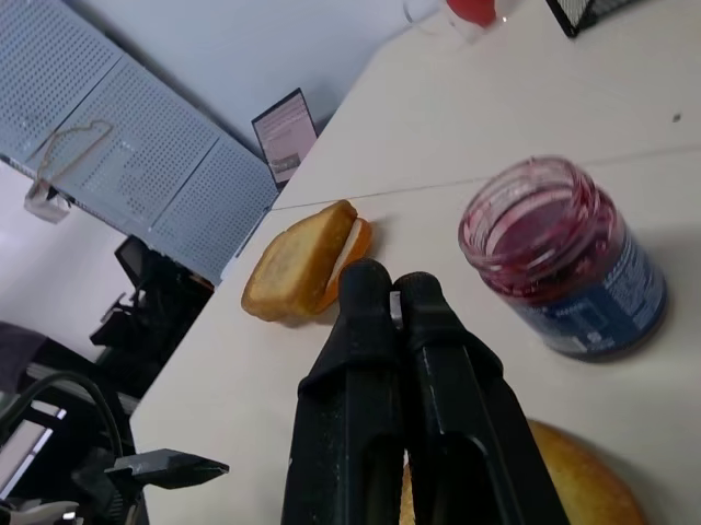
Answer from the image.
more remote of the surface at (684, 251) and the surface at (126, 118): surface at (126, 118)
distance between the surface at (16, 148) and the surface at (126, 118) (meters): 0.32
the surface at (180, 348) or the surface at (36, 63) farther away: surface at (36, 63)
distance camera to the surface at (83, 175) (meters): 1.37
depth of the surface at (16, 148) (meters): 1.28
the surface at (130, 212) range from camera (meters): 1.45
